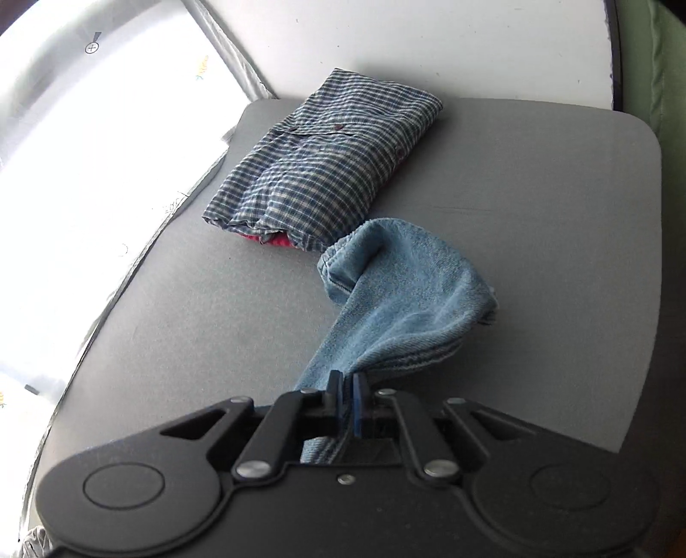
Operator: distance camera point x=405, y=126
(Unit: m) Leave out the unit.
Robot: 0.330
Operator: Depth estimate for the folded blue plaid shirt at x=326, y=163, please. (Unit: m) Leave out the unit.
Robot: 0.306
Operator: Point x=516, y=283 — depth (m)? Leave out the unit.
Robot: 0.225
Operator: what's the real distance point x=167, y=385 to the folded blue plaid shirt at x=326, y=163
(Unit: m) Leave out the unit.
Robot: 0.316
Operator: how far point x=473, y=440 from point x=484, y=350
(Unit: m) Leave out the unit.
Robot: 0.160
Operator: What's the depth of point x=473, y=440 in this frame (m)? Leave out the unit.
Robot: 0.066
